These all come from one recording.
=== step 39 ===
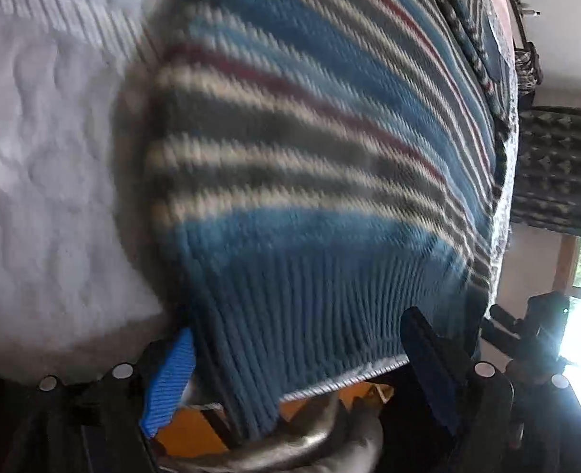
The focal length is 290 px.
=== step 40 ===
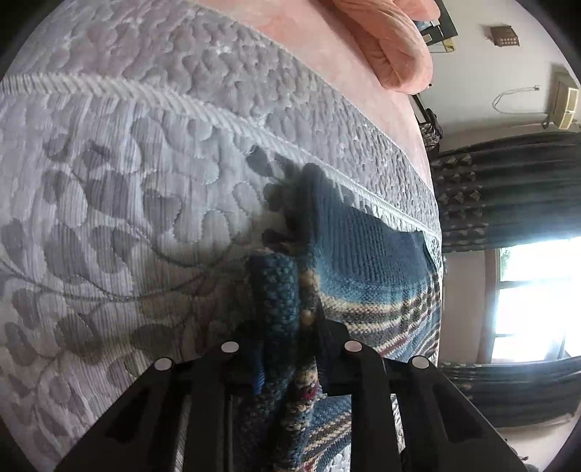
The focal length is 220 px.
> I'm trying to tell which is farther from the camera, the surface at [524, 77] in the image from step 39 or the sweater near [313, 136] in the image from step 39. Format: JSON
{"result": "surface at [524, 77] in the image from step 39"}
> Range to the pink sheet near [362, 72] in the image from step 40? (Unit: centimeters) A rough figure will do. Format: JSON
{"result_cm": 37}
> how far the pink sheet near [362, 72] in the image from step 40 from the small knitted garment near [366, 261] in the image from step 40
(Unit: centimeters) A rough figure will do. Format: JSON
{"result_cm": 45}
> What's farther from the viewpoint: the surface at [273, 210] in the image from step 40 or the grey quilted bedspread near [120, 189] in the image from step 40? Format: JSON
{"result": "surface at [273, 210] in the image from step 40"}
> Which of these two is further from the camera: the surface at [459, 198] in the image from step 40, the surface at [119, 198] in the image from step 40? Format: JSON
{"result": "surface at [459, 198] in the image from step 40"}
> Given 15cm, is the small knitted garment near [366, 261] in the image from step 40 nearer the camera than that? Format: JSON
{"result": false}
